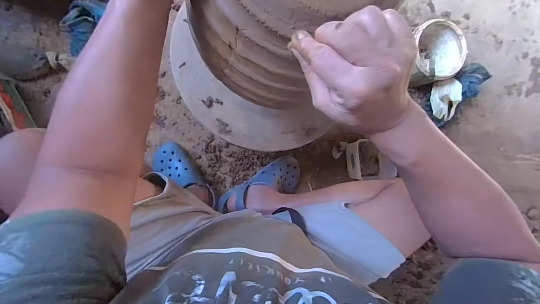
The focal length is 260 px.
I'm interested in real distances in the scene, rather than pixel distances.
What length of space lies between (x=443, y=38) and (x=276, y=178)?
71.2cm

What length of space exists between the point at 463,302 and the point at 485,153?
101.1 centimetres

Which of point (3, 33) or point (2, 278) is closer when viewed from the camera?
point (2, 278)

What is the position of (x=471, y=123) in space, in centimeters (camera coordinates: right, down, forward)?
(70.4, -9.8, 89.9)

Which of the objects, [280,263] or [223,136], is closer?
[280,263]

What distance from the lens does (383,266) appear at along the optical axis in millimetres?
534

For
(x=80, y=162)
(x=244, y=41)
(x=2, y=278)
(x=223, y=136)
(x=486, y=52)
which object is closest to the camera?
(x=2, y=278)

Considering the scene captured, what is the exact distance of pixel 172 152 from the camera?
732 mm

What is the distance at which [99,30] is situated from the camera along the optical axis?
0.821 feet

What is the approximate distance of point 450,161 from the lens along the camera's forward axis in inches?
10.98

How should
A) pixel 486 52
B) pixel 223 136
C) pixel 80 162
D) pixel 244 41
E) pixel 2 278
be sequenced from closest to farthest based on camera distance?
1. pixel 2 278
2. pixel 80 162
3. pixel 244 41
4. pixel 223 136
5. pixel 486 52

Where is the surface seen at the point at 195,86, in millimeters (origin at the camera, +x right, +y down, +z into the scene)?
(-153, -134, 527)

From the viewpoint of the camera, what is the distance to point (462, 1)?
94.8 centimetres

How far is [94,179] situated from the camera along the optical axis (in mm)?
256

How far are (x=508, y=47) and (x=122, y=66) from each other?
4.295 ft

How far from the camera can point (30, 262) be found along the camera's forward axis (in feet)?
0.60

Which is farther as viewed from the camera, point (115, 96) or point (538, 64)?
point (538, 64)

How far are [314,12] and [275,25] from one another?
39 mm

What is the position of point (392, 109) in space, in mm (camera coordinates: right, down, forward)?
(118, -41, 248)

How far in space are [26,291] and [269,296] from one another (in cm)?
17.8

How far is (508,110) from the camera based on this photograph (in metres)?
0.97

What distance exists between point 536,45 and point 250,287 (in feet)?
4.62

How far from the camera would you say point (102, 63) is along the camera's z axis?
0.840 ft
